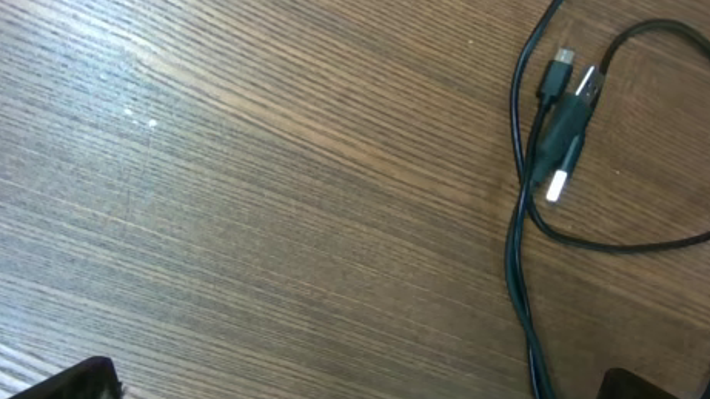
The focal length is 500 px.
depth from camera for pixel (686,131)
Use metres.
0.224 metres
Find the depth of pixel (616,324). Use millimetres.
225 millimetres
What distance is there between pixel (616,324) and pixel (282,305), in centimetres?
15.2 centimetres
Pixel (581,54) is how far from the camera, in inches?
8.6 inches
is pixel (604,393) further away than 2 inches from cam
Yes
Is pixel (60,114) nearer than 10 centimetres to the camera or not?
No
